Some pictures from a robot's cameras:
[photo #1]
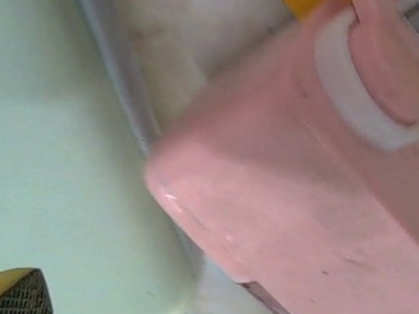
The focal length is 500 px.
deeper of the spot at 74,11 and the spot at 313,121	the spot at 74,11
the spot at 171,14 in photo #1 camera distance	16.5 centimetres
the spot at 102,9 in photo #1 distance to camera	14.2 centimetres
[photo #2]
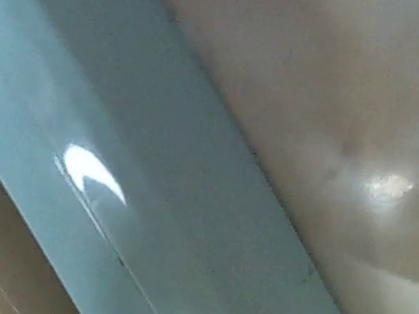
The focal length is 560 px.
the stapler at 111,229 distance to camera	8.7 centimetres
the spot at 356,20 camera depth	9.1 centimetres
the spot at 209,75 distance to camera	10.7 centimetres
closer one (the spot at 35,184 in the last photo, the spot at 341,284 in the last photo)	the spot at 35,184 in the last photo
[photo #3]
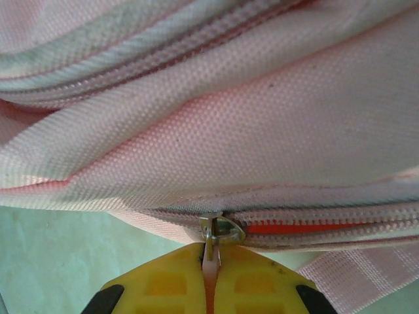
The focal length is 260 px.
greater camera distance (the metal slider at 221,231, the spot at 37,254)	the spot at 37,254
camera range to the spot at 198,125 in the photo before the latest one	9.8 centimetres
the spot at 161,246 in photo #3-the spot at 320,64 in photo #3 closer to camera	the spot at 320,64 in photo #3
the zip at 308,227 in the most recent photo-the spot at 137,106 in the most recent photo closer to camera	the spot at 137,106 in the most recent photo
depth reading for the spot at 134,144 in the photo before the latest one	8.5 centimetres
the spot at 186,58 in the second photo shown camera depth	10.2 centimetres
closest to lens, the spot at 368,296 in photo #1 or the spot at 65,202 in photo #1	the spot at 368,296 in photo #1
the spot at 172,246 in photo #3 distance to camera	15.7 centimetres
